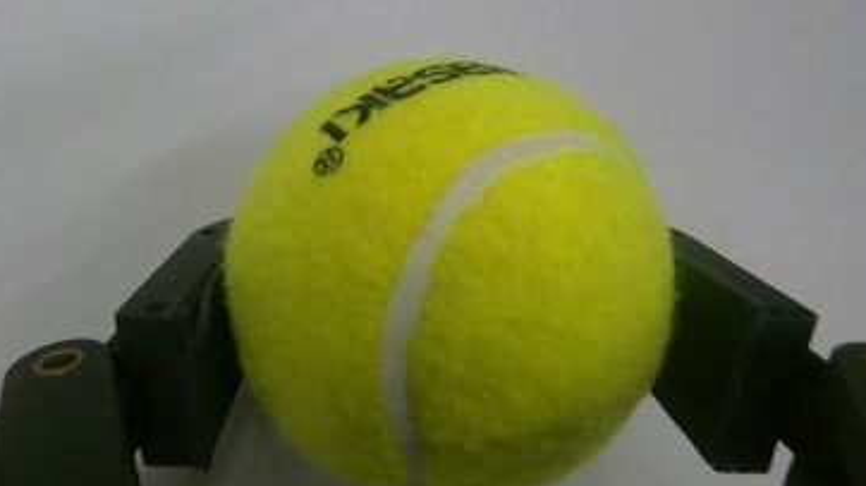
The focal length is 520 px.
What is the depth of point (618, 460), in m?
0.11
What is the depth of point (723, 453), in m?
0.08
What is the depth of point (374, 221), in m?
0.06
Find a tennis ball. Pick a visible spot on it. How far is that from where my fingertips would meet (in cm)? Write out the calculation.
Where the fingertips would meet: pixel (424, 253), depth ≈ 11.2 cm
Tennis ball: pixel (450, 262), depth ≈ 5.8 cm
Forward = object depth - fingertip depth = 5.8 - 11.2 = -5.4 cm
Right of the fingertips ≈ -0.2 cm
Down from the fingertips ≈ 0.0 cm
Total distance = sqrt(forward^2 + right^2 + down^2) = sqrt((-5.4)^2 + (-0.2)^2 + 0.0^2) = 5.4 cm
